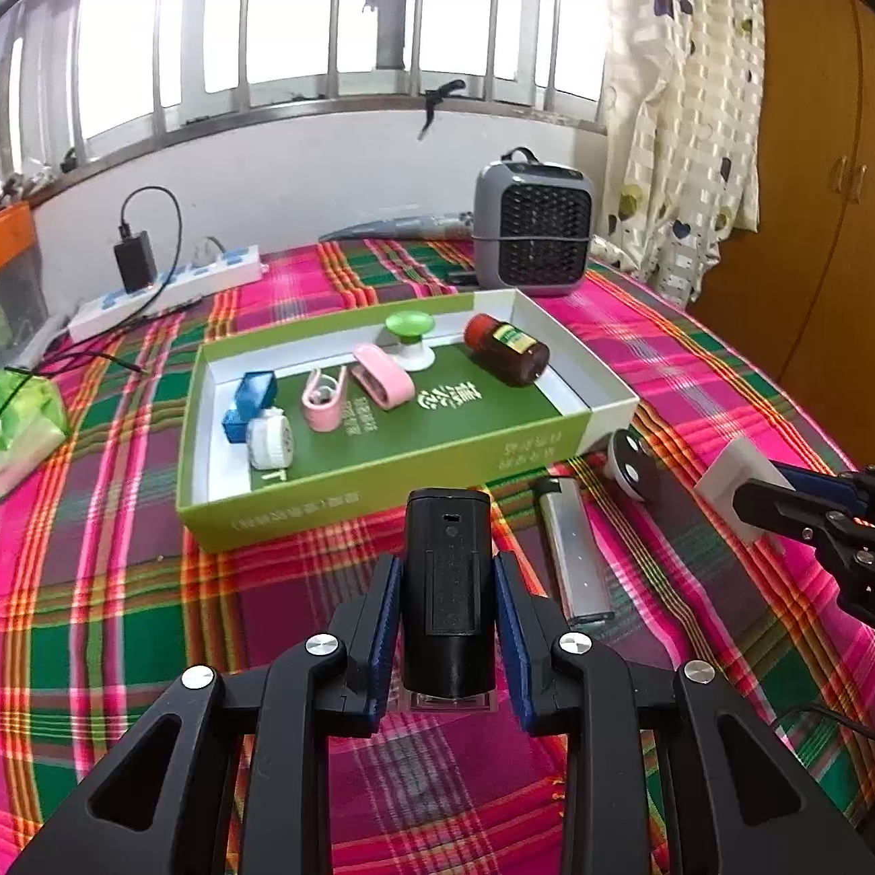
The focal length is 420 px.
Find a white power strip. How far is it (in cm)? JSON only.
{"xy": [173, 292], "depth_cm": 36.5}
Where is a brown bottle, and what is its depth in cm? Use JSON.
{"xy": [507, 348], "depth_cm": 25.4}
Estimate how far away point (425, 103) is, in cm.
50.1
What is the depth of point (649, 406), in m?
0.26
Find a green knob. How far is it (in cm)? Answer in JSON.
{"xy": [410, 336], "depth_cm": 25.7}
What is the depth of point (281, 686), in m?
0.06
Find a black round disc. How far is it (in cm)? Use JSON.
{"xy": [631, 464], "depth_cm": 19.8}
